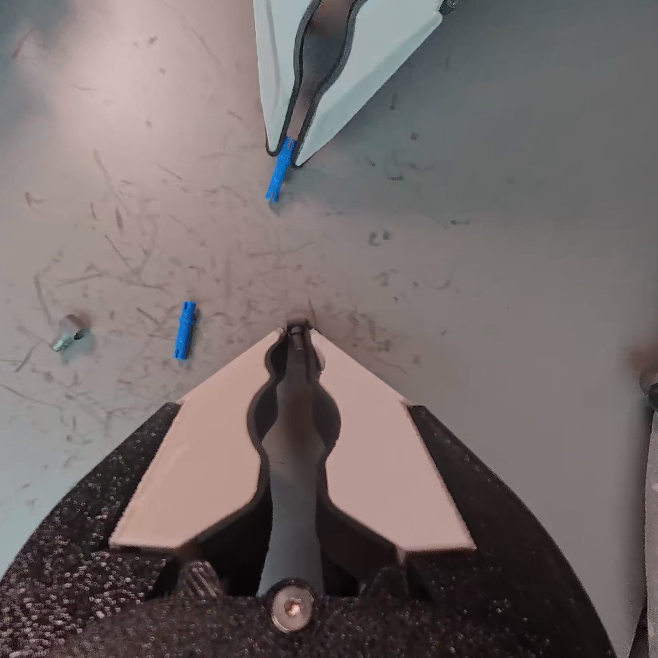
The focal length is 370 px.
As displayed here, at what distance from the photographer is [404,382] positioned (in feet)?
0.52

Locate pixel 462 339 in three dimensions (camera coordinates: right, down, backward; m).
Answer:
(0.056, 0.007, -0.163)

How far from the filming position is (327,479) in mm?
73

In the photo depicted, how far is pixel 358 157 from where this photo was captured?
0.557ft

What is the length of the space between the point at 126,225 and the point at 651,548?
0.801 feet

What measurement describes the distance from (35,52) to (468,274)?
0.675ft

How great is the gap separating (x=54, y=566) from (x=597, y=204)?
222mm

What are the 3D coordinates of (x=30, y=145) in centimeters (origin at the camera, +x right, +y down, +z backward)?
(-12.6, -7.5, -15.4)

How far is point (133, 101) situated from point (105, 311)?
9.0 cm

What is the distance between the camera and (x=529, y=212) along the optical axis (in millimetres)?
175

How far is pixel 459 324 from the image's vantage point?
0.538ft

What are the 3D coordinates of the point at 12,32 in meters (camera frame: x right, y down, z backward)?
(-0.135, -0.123, -0.160)

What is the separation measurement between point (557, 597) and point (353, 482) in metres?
0.04

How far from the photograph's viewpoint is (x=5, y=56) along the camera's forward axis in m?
0.16

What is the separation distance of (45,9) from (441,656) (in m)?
0.25

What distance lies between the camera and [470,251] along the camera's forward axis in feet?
0.56

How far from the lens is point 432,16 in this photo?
0.417 feet

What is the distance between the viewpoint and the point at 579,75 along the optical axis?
0.19 m
